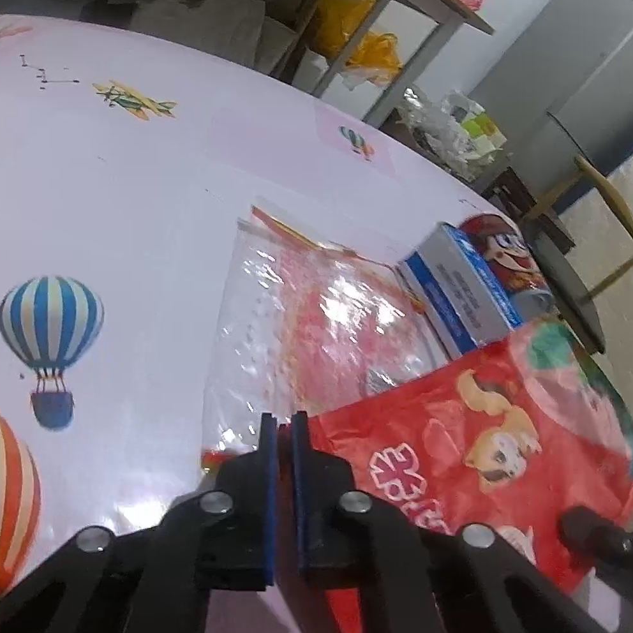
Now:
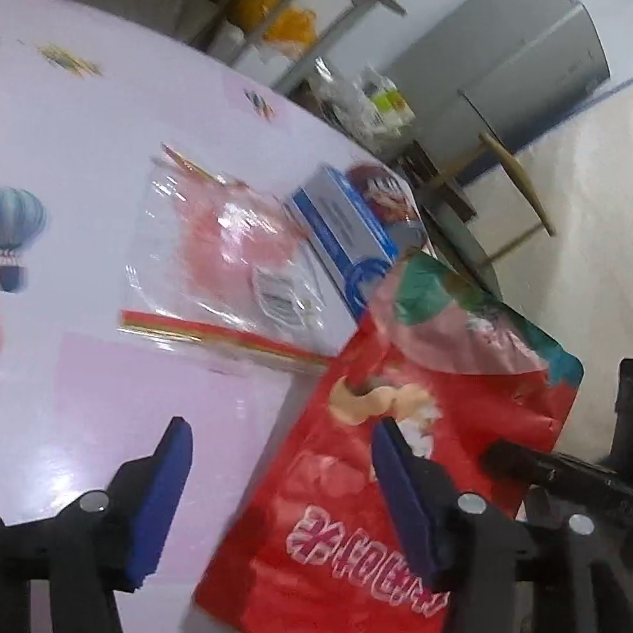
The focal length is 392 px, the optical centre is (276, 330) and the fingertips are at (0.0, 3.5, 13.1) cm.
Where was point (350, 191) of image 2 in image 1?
[472, 254]
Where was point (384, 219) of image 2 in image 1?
[509, 286]
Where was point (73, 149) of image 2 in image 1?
[138, 219]
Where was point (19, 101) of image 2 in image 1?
[73, 158]
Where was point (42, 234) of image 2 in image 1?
[97, 343]
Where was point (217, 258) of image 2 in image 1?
[322, 360]
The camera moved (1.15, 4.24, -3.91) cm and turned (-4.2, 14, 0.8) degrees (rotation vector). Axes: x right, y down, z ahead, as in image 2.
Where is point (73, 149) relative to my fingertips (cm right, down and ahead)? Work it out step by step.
Match in image 1: (138, 219)
Lens distortion: too large to triangulate
Depth ≈ 19.2 cm
Right of the camera ≈ -12.1 cm
Down from the camera ≈ -10.8 cm
Offset = (right, down, depth) - fingertips = (-12.1, -10.8, 19.2) - (0.0, 3.5, 13.1) = (-12.1, -14.3, 6.1) cm
Would the fingertips close on that exact spot? no
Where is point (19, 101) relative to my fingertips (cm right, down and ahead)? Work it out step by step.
Match in image 1: (73, 158)
Lens distortion: too large to triangulate
Depth ≈ 18.0 cm
Right of the camera ≈ -16.7 cm
Down from the camera ≈ -14.8 cm
Offset = (right, down, depth) - fingertips = (-16.7, -14.8, 18.0) - (0.0, 3.5, 13.1) = (-16.7, -18.3, 4.9) cm
Would the fingertips close on that exact spot? no
